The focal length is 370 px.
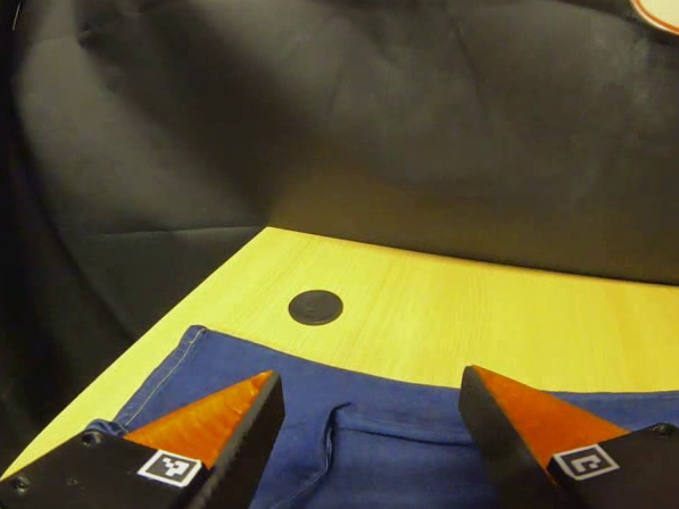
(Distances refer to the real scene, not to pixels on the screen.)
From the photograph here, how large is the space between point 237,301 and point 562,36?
475 millimetres

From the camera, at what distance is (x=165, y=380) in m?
0.278

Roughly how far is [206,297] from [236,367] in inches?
4.95

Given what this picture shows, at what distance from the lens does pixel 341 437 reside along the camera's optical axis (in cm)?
23.3

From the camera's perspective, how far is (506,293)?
37.4cm

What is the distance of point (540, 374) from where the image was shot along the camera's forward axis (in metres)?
0.273

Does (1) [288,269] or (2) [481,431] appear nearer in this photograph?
(2) [481,431]

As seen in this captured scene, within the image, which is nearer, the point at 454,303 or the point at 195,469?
the point at 195,469

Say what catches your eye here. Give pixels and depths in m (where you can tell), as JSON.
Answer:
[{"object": "jeans", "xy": [415, 483]}, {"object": "round black plug", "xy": [315, 307], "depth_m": 0.371}]

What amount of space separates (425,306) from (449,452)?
18.4cm

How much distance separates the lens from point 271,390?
12.9 cm

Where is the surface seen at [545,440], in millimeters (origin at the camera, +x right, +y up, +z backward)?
(56, -62, -79)

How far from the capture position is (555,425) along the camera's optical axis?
0.085 m

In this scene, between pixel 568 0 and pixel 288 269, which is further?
pixel 288 269

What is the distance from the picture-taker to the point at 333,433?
0.237 m

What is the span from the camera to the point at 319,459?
21.7 cm

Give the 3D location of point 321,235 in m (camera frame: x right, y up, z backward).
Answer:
(-0.026, 0.029, -0.506)

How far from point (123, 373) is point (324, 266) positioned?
26.9cm
